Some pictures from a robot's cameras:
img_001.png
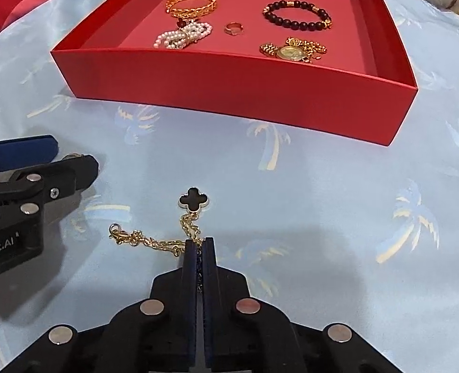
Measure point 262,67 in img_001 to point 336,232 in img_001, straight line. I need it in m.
approx 0.092m

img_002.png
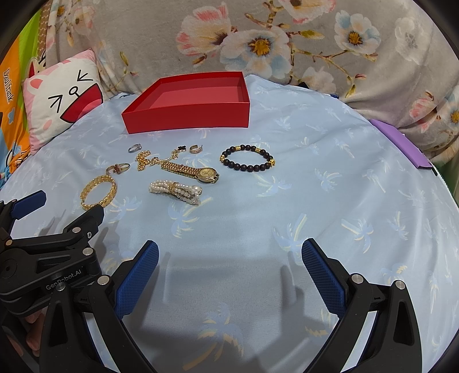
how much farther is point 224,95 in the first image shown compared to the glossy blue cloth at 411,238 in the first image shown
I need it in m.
I'd say 0.041m.

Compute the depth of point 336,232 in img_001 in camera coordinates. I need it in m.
The depth is 0.135m.

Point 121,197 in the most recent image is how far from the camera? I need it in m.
About 0.184m.

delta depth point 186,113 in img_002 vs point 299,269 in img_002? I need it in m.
About 0.149m.

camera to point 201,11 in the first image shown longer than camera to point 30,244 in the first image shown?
yep

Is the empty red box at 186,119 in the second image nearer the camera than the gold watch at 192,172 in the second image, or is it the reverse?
It's the gold watch.

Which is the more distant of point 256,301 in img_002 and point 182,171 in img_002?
Point 182,171 in img_002.

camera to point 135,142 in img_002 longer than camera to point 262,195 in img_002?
yep

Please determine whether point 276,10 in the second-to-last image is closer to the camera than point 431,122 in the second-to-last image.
nope

